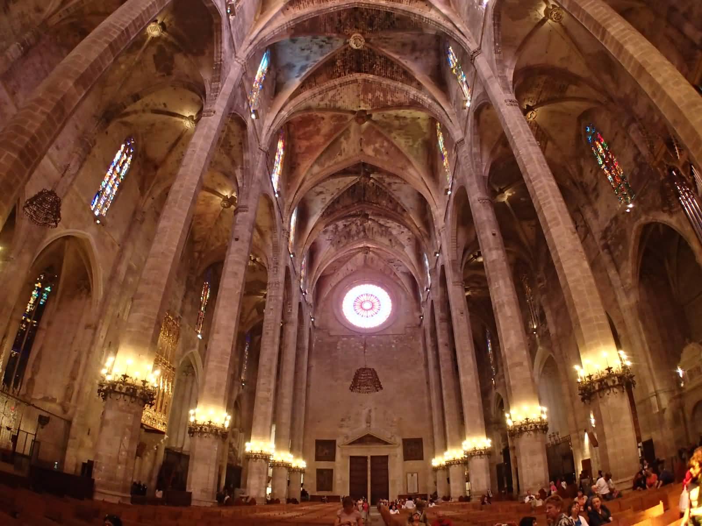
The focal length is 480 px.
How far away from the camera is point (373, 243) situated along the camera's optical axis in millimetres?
37125

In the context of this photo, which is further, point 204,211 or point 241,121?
point 204,211

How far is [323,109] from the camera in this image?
26.1 meters

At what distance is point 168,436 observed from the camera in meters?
25.6

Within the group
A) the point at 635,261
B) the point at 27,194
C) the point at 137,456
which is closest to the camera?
the point at 27,194

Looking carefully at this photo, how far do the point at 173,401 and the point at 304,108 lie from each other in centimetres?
1721

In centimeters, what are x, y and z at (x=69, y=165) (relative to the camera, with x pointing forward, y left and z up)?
(1556, 907, 316)

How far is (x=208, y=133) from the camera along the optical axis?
15.2m

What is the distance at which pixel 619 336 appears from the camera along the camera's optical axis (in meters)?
18.8

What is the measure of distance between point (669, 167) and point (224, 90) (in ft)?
47.9

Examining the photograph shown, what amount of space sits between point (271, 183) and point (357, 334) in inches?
701

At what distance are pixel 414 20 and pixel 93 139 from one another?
45.5 feet

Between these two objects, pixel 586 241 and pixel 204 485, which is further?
pixel 586 241

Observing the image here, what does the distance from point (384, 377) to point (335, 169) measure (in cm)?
1667

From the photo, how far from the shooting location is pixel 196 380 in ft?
91.1

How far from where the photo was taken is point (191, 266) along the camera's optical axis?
27.6 m

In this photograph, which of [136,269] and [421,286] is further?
[421,286]

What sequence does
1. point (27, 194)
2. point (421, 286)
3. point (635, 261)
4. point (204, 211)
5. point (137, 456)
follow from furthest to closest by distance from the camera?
point (421, 286) → point (204, 211) → point (137, 456) → point (635, 261) → point (27, 194)

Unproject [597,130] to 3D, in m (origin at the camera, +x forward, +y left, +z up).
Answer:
(19.09, -9.74, 5.23)

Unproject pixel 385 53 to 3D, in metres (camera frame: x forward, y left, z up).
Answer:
(23.53, -1.66, 10.23)

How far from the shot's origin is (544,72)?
58.4ft

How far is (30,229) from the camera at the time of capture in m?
14.1

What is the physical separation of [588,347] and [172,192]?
11534 mm
